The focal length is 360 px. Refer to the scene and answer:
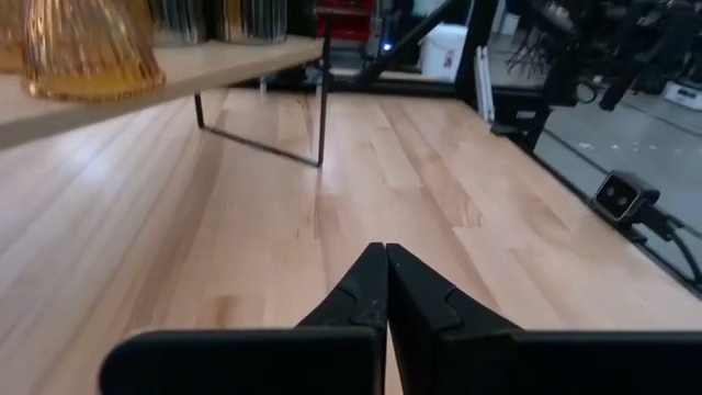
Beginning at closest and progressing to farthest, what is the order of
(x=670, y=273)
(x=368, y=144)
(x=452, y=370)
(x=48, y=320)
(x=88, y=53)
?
1. (x=452, y=370)
2. (x=88, y=53)
3. (x=48, y=320)
4. (x=670, y=273)
5. (x=368, y=144)

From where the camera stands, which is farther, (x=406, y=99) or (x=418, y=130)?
(x=406, y=99)

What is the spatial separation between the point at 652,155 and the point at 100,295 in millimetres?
3770

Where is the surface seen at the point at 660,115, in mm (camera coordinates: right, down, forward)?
(3426, -951, 3919)

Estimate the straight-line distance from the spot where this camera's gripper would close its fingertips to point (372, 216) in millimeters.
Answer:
260

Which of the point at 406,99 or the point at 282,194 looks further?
the point at 406,99

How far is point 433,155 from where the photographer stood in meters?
0.51

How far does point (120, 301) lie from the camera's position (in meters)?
0.25

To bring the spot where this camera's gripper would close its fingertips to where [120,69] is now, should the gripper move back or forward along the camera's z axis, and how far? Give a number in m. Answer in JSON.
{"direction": "forward", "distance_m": 0.080}

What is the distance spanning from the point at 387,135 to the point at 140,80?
0.40 meters

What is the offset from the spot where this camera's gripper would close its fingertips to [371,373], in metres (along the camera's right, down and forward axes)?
(-0.008, -0.002, -0.074)

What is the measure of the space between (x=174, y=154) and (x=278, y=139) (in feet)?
0.43

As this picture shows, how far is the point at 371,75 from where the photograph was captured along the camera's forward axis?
0.72 metres

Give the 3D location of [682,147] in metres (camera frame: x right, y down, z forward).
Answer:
(2.934, -0.476, 3.134)

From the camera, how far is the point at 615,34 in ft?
2.22

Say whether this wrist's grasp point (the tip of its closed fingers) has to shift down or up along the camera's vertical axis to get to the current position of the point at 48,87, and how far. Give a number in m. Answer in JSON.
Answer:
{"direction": "up", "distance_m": 0.076}

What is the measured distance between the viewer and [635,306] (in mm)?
305

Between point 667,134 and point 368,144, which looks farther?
point 667,134

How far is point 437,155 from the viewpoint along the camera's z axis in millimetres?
512

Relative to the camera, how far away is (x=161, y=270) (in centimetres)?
27.9

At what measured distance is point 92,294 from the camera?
252 mm

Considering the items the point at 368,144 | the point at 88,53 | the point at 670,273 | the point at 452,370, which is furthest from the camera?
the point at 368,144

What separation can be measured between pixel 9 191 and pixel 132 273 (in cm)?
18.4

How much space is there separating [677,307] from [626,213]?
0.11 meters

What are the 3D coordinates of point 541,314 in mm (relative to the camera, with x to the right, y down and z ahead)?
(152, 92, 286)

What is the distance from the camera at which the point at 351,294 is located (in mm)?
72

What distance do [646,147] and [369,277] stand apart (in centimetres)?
392.1
